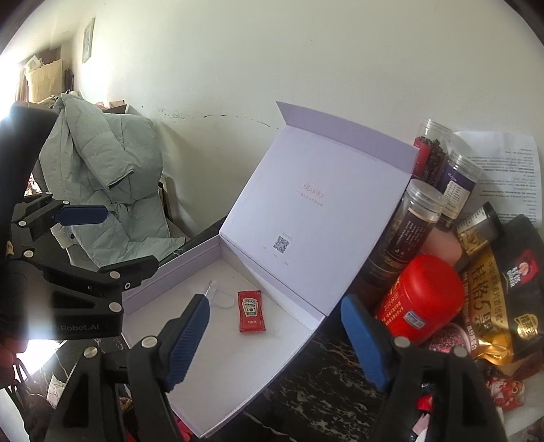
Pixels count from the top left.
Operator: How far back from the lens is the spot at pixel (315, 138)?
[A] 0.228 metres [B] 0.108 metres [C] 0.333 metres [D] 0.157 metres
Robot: C
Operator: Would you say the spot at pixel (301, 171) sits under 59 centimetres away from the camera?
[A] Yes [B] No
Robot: A
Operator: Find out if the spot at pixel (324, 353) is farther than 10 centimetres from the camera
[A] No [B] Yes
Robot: B
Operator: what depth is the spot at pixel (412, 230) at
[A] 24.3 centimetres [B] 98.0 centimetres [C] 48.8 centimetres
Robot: A
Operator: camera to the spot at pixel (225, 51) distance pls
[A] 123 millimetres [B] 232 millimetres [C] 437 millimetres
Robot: C
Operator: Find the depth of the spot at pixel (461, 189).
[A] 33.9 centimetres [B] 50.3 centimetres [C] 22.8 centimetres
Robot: C
